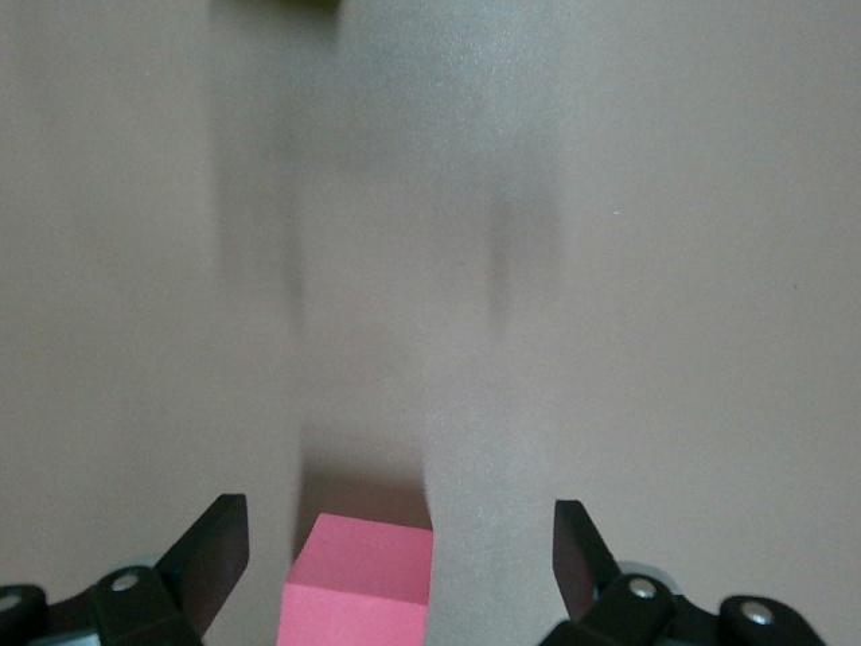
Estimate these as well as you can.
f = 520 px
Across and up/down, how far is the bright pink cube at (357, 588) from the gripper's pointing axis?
0.9 in left / 1.9 in down
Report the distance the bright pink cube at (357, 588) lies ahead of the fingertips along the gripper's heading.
1.8 in
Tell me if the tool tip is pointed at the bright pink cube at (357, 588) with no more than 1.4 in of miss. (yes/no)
No
